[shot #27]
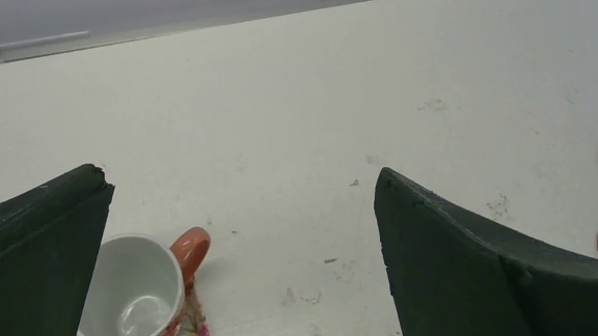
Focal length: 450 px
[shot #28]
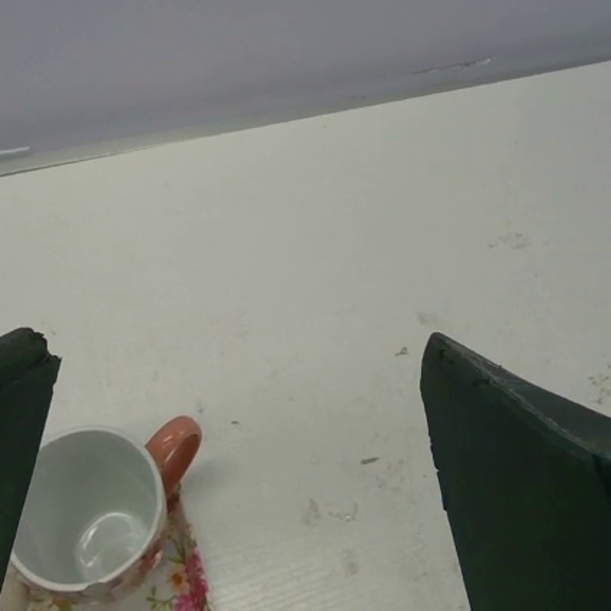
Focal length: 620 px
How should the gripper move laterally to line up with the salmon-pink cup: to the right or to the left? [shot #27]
left
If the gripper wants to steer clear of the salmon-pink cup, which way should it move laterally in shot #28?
right
